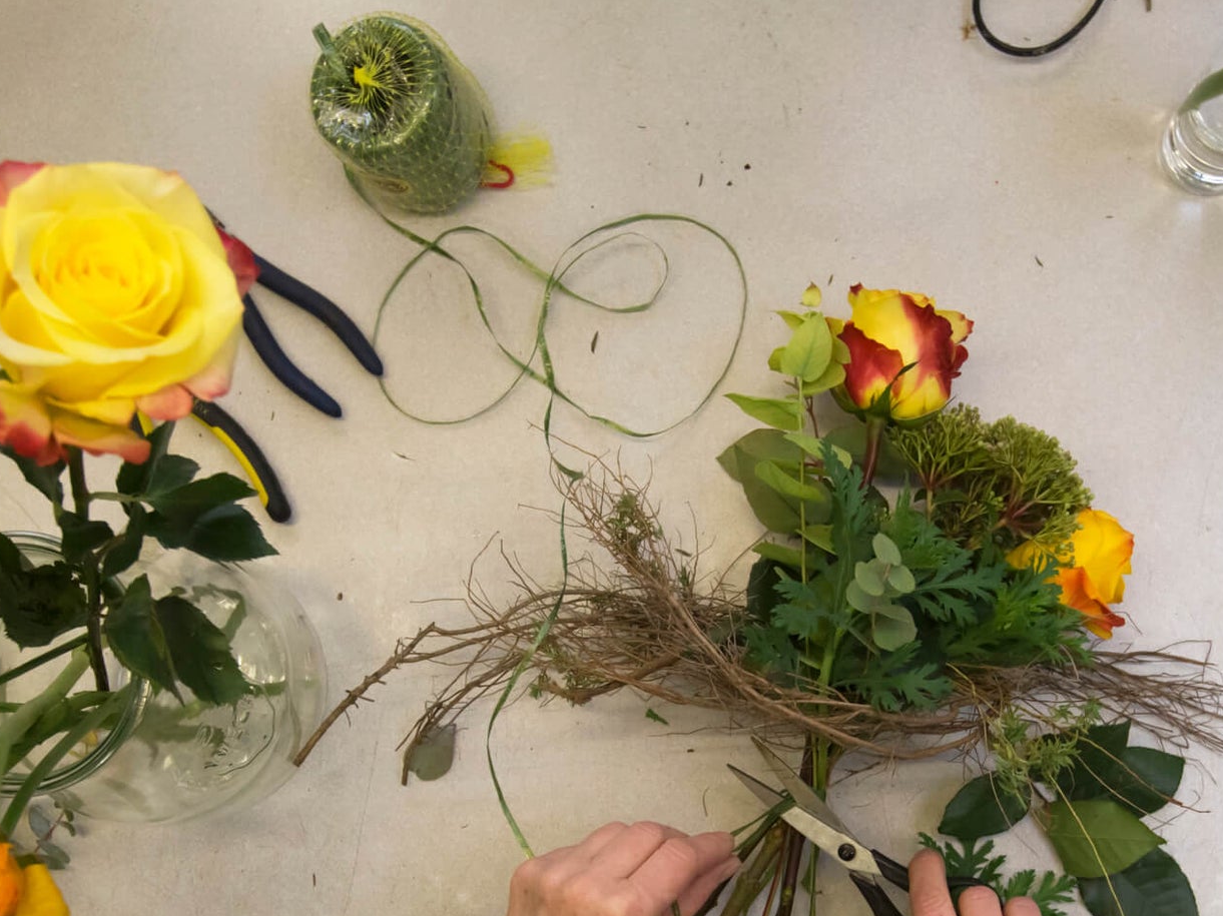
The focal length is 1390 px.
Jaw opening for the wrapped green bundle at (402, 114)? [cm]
9.2 centimeters
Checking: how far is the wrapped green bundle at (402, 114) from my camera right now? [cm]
82.1 centimeters
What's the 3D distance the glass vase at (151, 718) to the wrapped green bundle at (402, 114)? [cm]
38.5 centimeters
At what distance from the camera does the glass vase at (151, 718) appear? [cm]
72.8 centimeters
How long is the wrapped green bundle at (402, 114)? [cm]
13.6 centimeters
